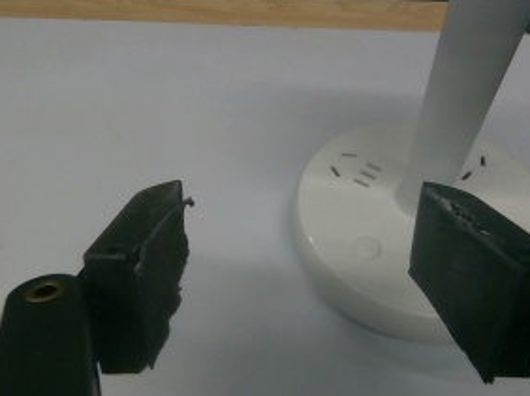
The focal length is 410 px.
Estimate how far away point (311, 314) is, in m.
0.190
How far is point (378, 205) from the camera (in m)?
0.190
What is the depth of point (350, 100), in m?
0.287
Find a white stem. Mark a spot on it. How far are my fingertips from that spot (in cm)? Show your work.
Where the fingertips would meet: pixel (291, 213), depth ≈ 11.2 cm
White stem: pixel (487, 19), depth ≈ 11.8 cm
Forward = object depth − fingertip depth = 11.8 − 11.2 = 0.6 cm
Right of the fingertips ≈ 5.8 cm
Down from the fingertips ≈ -5.6 cm
Total distance = √(forward² + right² + down²) = √(0.6² + 5.8² + (-5.6)²) = 8.1 cm
